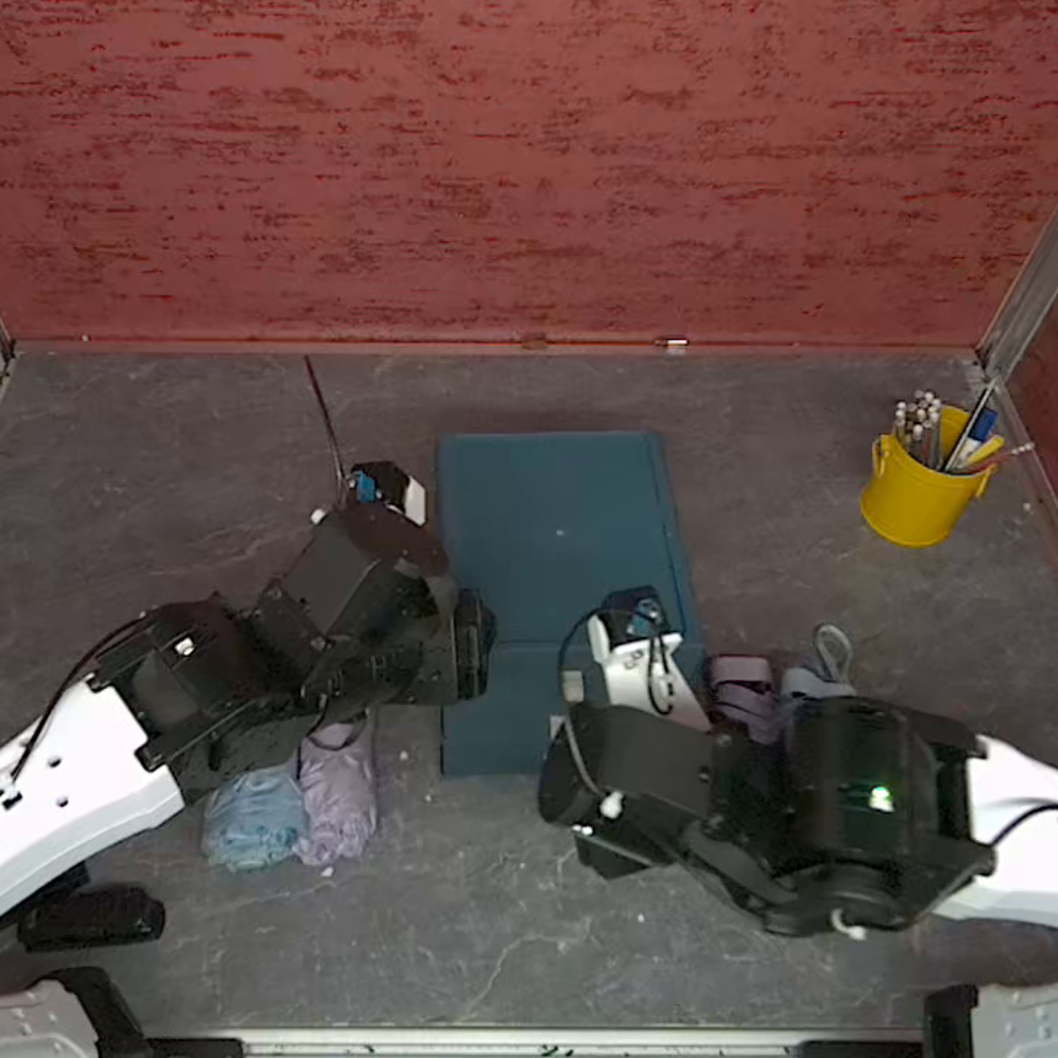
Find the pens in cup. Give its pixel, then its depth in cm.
(956, 439), 102.8 cm
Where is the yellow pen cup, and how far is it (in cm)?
(910, 503), 103.2 cm
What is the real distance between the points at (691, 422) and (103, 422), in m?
0.655
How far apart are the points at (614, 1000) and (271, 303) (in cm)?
80.1
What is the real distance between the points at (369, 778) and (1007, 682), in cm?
59.5
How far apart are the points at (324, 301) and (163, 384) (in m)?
0.208
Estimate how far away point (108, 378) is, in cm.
120.5
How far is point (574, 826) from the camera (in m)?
0.465
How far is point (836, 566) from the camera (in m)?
1.054
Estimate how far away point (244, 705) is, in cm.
47.3
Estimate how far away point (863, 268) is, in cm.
118.4
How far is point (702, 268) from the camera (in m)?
1.180
